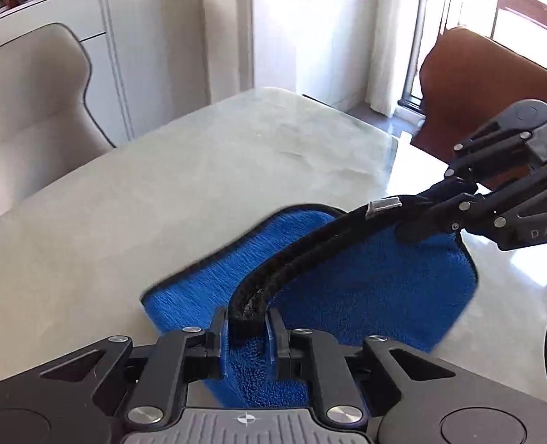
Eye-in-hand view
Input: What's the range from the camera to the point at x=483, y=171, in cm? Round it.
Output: approx. 19 cm
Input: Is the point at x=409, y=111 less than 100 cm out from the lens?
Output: no
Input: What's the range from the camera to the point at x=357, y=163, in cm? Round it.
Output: approx. 37 cm
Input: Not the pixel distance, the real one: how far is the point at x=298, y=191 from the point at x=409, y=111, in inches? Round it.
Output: approx. 87 in
